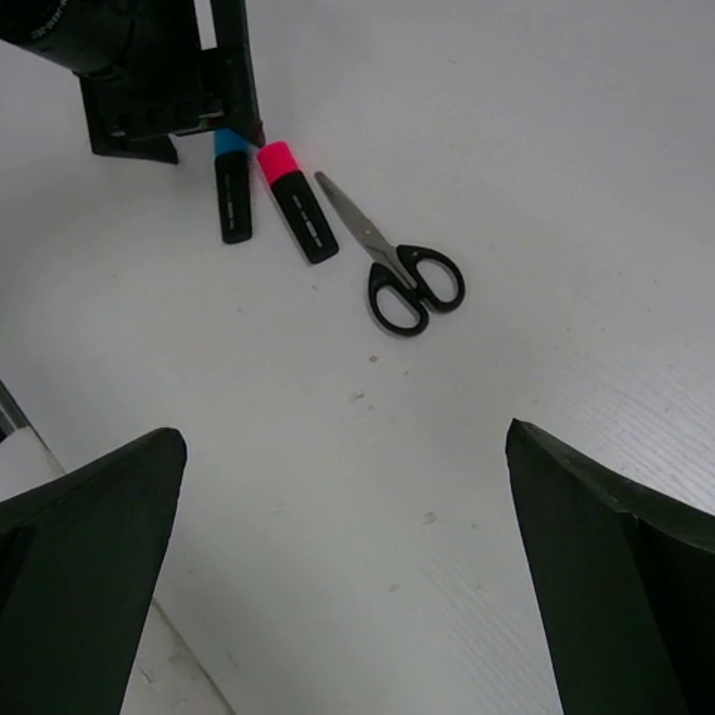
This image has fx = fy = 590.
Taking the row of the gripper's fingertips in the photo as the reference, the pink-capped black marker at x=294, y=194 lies above it.
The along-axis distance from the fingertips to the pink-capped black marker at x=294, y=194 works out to 28.8 cm.
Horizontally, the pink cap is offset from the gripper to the left.
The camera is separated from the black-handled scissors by 40.5 cm.
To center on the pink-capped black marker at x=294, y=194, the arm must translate left.
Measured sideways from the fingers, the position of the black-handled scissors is 2.8 cm right.
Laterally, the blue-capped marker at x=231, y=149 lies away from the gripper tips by 9.5 cm left.
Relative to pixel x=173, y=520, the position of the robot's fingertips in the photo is higher.
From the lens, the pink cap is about 43.9 cm away.
